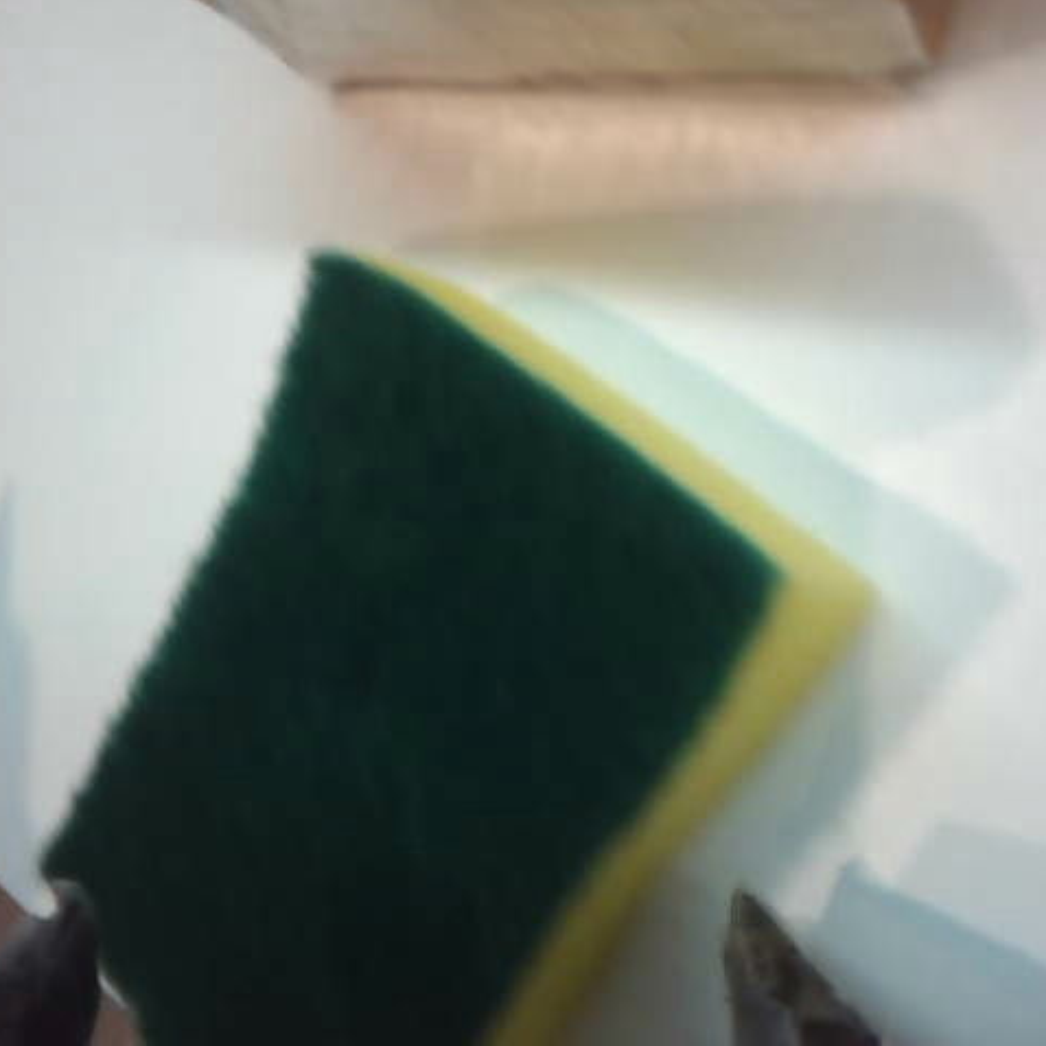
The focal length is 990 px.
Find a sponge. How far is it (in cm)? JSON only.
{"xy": [484, 640], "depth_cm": 10.4}
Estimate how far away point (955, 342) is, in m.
0.10
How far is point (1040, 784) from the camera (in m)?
0.10
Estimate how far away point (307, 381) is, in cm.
12.0
